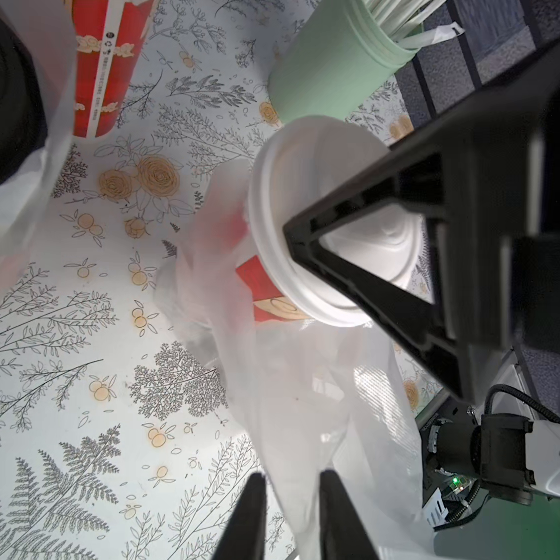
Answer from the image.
Q: Does the white lid fail to be nearer the camera than the cup?
A: no
Q: With respect to the cup, does a rightward slide of the gripper in the camera image move it toward it or away from it?
A: toward it
Q: Counting pixel rows from the top of the image, which of the white lid or the cup has the lower row index?
A: the cup
Q: To stretch a string straight from the camera to one object, which needs the longer string, the white lid or the cup?
A: the cup
Q: If the gripper must move toward the cup, should it shift right or left in this view?
A: right
